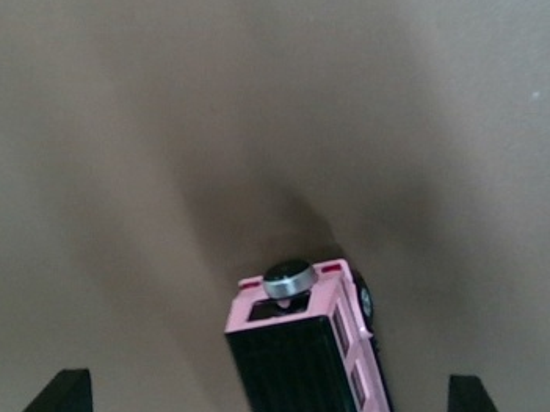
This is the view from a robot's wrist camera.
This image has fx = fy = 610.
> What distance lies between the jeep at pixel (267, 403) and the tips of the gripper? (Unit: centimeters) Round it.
6 centimeters
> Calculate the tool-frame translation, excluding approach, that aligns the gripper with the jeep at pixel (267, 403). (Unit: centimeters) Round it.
left by 1 centimeter, then down by 3 centimeters
